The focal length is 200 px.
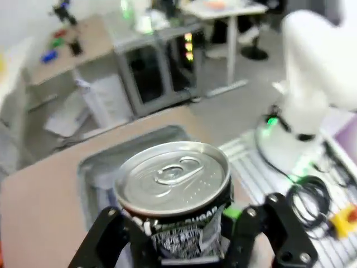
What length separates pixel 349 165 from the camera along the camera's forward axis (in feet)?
1.47

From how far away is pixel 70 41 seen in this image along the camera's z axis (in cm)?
109.6

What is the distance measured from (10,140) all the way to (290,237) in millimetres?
1762

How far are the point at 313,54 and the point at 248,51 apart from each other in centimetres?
238.6

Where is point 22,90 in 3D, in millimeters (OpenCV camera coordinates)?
(-2071, -622, 2052)

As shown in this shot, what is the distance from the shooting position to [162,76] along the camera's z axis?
1.48m

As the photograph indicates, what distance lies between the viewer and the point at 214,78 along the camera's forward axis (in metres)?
1.99

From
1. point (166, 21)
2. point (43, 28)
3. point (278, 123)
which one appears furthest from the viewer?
point (43, 28)

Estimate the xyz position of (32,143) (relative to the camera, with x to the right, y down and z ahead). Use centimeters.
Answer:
(-150.2, 6.8, 169.1)

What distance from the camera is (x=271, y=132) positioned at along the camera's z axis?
20.07 inches

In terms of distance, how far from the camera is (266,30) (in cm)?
280.8

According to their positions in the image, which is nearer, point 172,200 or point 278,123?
point 172,200

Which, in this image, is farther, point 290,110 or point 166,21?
point 166,21

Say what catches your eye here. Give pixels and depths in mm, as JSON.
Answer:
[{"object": "black metal drink can", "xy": [174, 193], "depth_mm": 108}]

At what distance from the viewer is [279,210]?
96 mm

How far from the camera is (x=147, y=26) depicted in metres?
1.21

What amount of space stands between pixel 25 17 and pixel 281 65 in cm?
336.9

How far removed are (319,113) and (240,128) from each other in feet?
4.13
